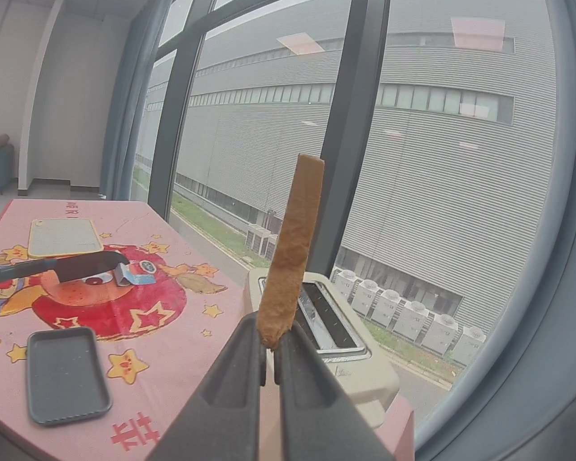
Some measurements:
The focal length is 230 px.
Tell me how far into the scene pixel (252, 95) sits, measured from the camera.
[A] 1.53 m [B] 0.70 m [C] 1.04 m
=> C
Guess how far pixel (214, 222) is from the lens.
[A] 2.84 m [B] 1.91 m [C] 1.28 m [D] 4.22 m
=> C
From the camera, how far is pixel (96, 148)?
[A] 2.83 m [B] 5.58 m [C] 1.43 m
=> A
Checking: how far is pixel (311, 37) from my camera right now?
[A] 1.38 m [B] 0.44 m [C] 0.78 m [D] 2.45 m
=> C
